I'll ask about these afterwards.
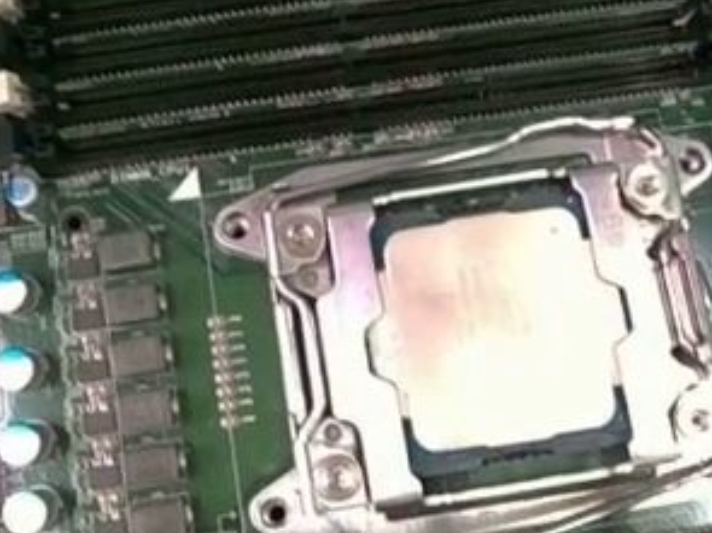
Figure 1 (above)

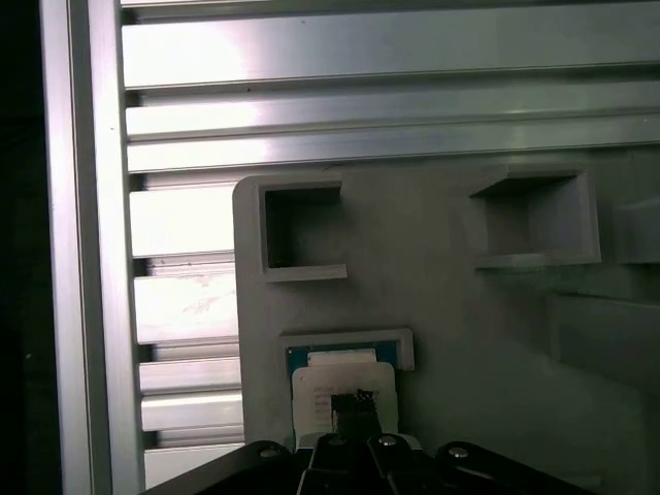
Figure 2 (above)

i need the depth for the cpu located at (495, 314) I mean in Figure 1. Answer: 18.3 cm
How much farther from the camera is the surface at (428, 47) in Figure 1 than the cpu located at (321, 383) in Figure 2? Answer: 2.9 cm
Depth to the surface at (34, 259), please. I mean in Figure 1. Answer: 18.9 cm
